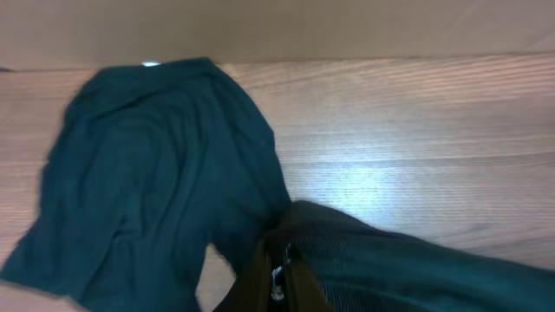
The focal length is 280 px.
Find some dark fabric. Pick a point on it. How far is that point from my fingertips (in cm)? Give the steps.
Where the fingertips would meet: pixel (275, 256), depth ≈ 9.5 cm
Dark fabric: pixel (162, 178), depth ≈ 40.1 cm
Ahead = object depth - fingertip depth = 40.1 - 9.5 = 30.6 cm
Right of the fingertips ≈ -16.5 cm
Down from the fingertips ≈ -0.2 cm
Total distance = √(ahead² + right² + down²) = √(30.6² + (-16.5)² + (-0.2)²) = 34.8 cm
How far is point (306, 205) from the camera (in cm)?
39.2
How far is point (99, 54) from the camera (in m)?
0.419
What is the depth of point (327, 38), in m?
0.382
